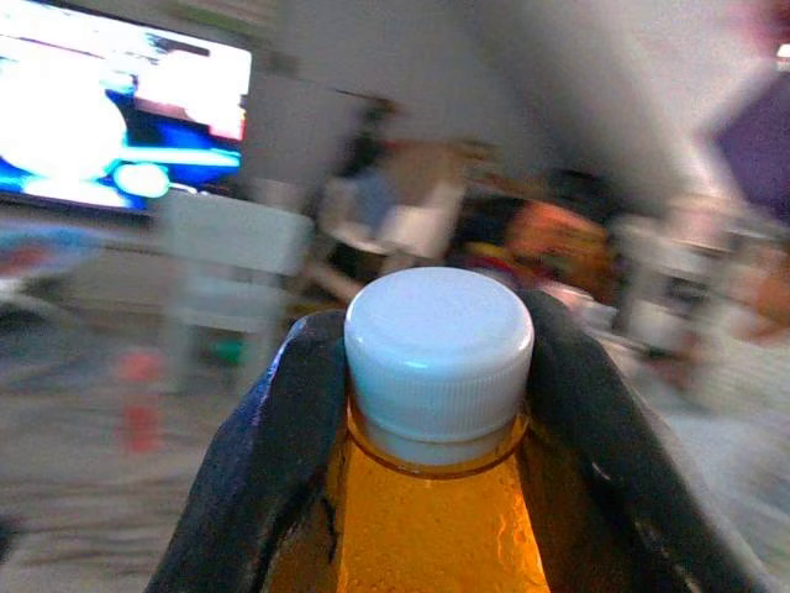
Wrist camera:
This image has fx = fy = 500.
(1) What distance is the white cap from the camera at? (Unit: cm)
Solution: 7
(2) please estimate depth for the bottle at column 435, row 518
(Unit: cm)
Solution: 7
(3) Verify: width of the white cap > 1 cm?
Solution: yes
